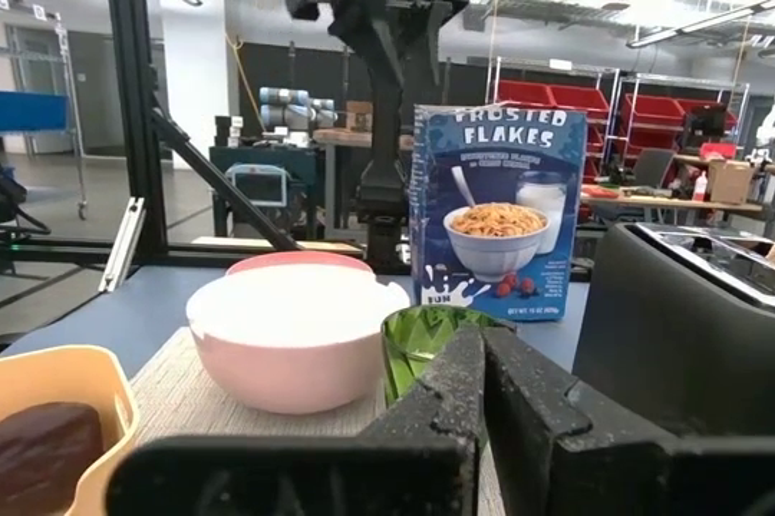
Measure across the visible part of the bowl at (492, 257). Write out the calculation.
Real size ≈ 10.2 cm
Edge pixels: (452, 244), (538, 246)
Size in the image = √((538 - 452)² + (246 - 244)²) = 86 px
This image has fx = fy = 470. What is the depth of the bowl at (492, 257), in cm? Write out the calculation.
Depth = focal length · real size / size in the image = 470 · 10.2 / 86 = 55.7 cm
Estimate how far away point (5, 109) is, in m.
2.90
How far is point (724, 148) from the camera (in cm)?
349.0
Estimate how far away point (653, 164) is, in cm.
350.7
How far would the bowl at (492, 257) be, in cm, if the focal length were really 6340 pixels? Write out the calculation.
Depth = focal length · real size / size in the image = 6340 · 10.2 / 86 = 752.0 cm
